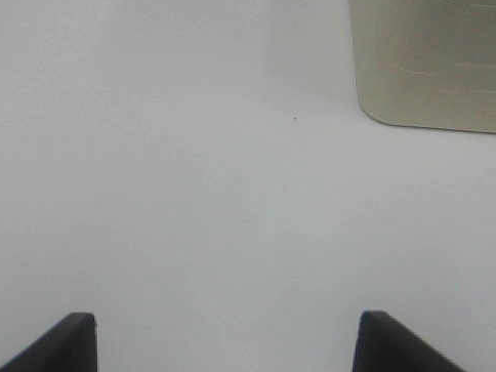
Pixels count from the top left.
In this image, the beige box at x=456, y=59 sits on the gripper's right.
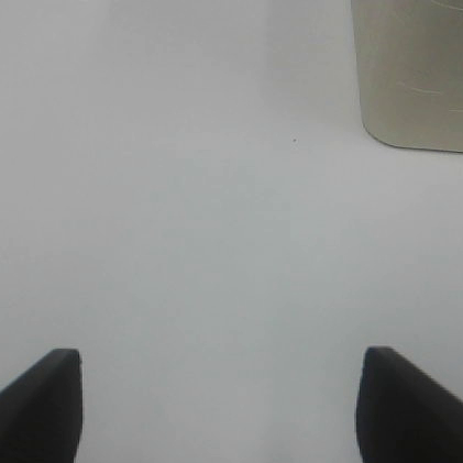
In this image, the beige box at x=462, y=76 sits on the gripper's right.
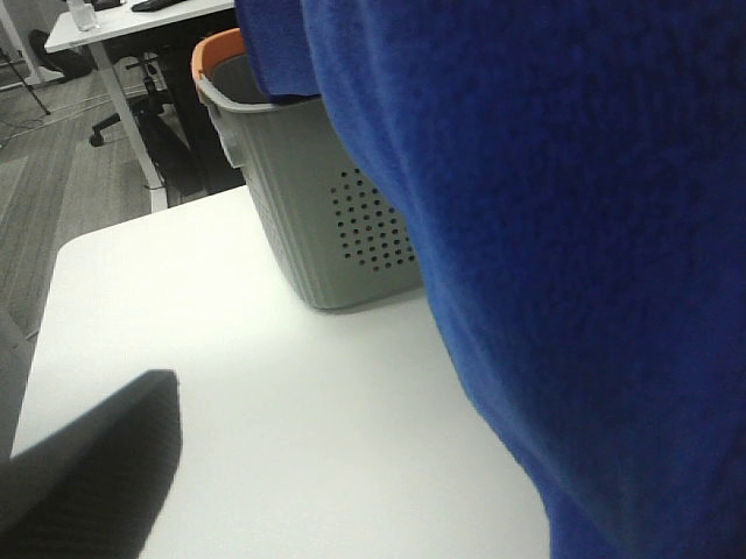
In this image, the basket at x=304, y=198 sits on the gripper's left.
